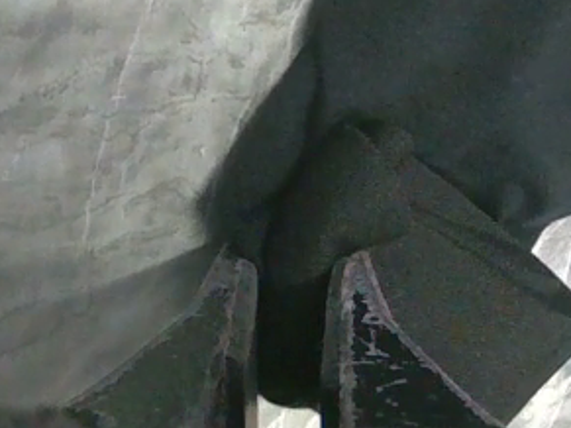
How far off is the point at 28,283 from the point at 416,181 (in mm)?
74

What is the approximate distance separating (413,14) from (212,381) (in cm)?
8.9

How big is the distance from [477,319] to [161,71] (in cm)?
8.4

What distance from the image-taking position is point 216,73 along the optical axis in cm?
13.7

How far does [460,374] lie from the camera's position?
0.175m

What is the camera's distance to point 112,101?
0.417 ft

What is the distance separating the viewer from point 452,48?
0.162m

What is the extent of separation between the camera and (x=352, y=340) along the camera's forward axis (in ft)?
0.325

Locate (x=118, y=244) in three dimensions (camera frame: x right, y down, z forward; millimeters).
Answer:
(-27, 5, 139)

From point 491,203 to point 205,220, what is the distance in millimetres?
67

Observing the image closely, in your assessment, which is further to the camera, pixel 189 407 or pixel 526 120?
pixel 526 120

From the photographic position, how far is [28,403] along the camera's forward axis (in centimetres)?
14.1

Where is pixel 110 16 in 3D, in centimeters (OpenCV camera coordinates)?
(-2.5, -2.8, 12.1)

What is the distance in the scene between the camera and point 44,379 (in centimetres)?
14.1

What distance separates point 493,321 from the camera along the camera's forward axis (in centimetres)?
17.4

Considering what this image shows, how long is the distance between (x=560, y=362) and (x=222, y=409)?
0.123 metres

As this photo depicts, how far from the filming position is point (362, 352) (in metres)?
0.096

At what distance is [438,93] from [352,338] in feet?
0.258

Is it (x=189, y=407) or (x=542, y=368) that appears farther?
(x=542, y=368)

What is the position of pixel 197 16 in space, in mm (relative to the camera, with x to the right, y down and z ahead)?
(-13, -30, 130)
